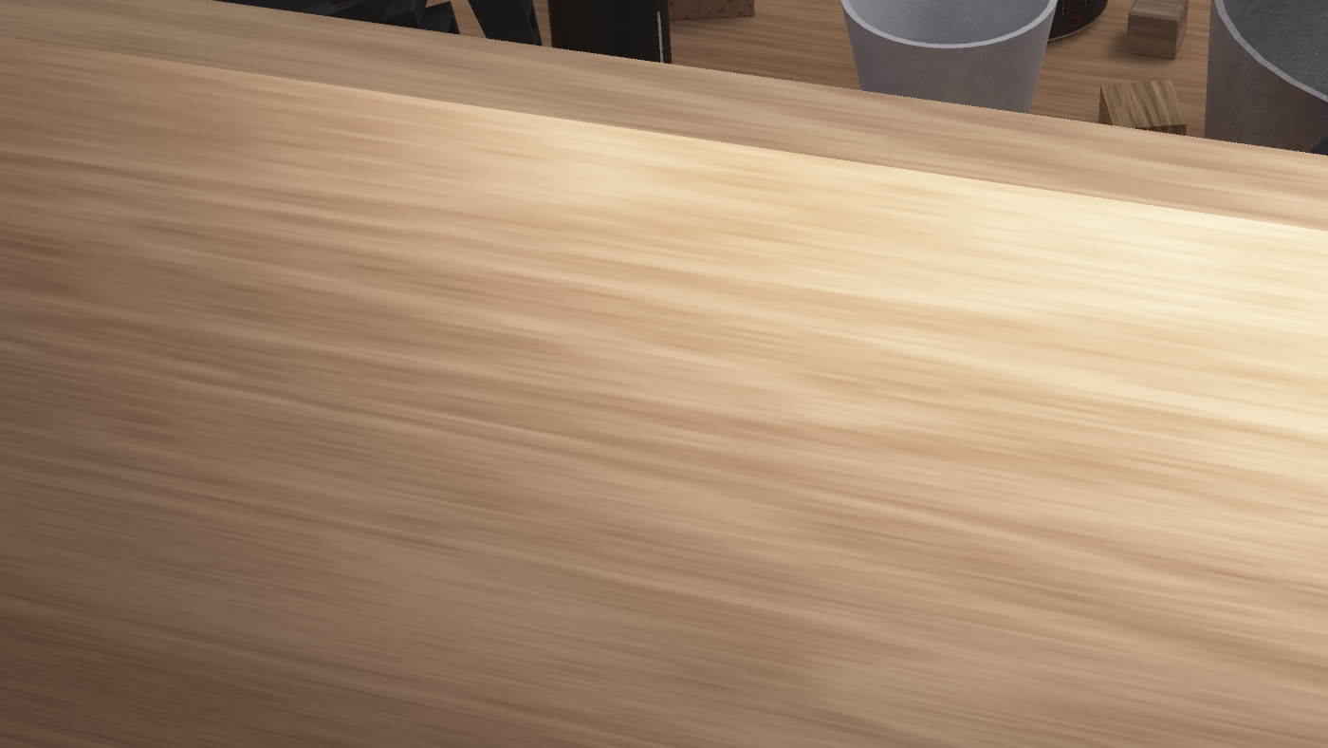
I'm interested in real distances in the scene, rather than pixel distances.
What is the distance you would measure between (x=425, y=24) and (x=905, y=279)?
1.015ft

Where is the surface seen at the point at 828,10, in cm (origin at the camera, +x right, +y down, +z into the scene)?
(7.6, -16.8, 127.1)

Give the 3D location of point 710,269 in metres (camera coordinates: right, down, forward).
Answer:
(0.008, -0.018, 0.462)

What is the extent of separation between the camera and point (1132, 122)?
1.155 metres

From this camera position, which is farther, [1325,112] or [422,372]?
[1325,112]

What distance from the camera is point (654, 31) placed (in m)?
1.206

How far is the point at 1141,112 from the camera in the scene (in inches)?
45.68

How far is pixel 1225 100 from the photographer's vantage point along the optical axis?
104.7 centimetres

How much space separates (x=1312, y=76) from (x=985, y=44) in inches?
6.28

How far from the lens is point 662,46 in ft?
3.988

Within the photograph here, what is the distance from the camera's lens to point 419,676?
0.554 m

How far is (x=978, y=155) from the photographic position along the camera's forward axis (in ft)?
1.435

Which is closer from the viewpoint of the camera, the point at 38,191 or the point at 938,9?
the point at 38,191

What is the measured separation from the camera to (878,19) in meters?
1.174

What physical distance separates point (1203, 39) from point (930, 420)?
2.654ft

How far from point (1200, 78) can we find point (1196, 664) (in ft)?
2.510

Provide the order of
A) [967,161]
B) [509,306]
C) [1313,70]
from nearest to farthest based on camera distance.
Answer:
[967,161]
[509,306]
[1313,70]

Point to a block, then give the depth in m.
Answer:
(1156,28), 1.214 m
